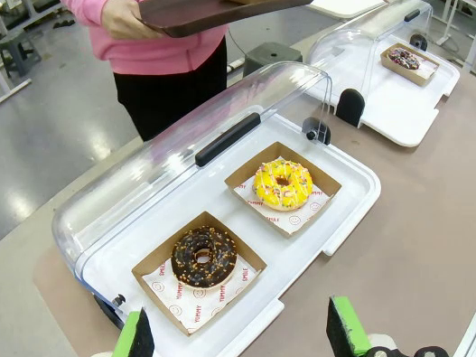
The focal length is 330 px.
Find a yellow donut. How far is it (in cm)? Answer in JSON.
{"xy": [283, 183], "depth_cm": 52.1}
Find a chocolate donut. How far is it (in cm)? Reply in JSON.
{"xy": [205, 241], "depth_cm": 46.3}
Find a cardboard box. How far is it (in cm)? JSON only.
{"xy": [277, 149], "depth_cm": 56.2}
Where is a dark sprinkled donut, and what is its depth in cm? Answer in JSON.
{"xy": [399, 56], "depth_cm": 71.1}
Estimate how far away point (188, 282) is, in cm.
43.6
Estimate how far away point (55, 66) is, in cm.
254.0
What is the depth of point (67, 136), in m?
1.974
